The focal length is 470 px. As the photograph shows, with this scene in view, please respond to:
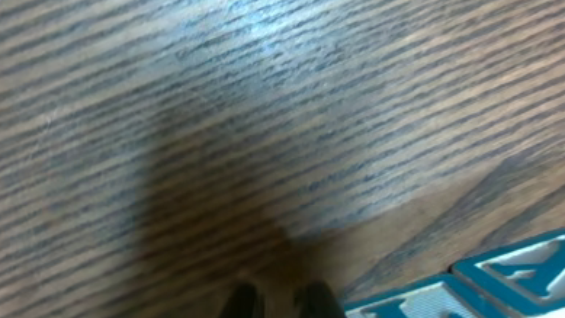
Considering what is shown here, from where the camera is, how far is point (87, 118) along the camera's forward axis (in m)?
0.097

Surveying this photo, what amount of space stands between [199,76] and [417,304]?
6.5 cm

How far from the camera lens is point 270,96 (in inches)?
3.96

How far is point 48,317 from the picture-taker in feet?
0.328

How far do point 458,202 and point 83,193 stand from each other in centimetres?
8.2

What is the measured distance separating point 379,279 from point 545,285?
0.033m

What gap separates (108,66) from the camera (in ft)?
0.317

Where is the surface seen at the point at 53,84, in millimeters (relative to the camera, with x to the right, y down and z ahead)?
(-47, -15, 96)

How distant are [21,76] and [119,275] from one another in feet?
0.152

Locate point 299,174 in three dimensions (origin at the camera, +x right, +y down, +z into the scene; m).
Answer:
(0.004, 0.003, 0.103)

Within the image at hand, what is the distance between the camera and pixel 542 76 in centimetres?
10.6

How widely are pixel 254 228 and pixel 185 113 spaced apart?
29 mm

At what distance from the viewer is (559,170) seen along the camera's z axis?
109 mm

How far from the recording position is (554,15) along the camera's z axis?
10.5 centimetres

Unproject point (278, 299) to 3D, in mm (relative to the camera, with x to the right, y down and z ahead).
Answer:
(-1, 31, 105)

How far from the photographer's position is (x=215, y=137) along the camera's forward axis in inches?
3.94

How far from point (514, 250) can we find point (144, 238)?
0.081 metres

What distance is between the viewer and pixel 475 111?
0.105 meters
